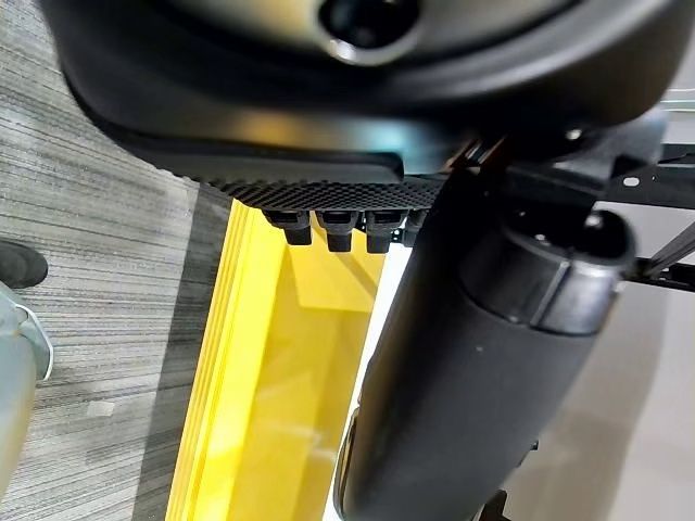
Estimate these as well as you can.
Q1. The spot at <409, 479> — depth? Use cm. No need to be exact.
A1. 8cm

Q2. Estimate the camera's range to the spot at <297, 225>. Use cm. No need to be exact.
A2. 16cm

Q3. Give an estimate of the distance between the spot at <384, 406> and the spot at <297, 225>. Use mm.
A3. 106mm

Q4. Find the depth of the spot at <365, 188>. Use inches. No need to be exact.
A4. 3in

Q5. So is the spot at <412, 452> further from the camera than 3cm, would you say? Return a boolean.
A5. true

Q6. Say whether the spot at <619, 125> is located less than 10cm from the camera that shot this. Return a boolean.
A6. true

